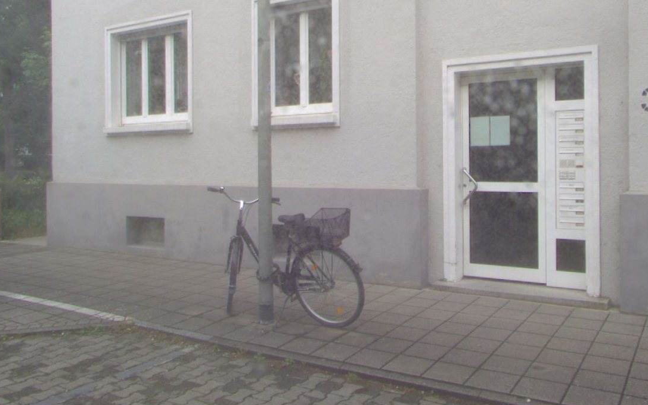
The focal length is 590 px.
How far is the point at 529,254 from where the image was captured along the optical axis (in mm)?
5938

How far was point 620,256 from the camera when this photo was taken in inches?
208

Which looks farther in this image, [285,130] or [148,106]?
[148,106]

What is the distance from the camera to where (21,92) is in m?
31.1

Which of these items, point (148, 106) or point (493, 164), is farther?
point (148, 106)

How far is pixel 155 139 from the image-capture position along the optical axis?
8.49 m

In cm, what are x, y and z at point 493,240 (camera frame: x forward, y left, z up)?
(610, -178, -38)

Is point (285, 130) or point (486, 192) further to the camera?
point (285, 130)

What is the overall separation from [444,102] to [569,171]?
1430mm

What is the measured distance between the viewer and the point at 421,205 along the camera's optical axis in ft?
20.2

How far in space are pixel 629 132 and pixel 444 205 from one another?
6.25 ft

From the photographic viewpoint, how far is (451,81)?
239 inches

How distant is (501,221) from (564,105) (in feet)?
4.28

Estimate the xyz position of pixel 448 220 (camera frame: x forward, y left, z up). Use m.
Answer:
(6.18, -1.33, -0.18)

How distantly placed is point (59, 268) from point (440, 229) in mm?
4911

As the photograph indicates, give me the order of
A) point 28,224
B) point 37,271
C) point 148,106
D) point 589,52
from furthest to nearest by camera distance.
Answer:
point 28,224, point 148,106, point 37,271, point 589,52

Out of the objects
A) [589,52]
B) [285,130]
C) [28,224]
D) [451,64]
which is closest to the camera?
[589,52]

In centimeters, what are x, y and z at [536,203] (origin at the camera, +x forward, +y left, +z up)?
(587, -217, 0)

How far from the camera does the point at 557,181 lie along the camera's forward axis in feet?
18.8

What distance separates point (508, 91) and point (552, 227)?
1.40 metres

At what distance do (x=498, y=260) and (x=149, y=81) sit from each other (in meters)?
5.72

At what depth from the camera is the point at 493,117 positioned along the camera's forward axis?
6.04 metres

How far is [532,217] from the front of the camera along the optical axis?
19.3ft
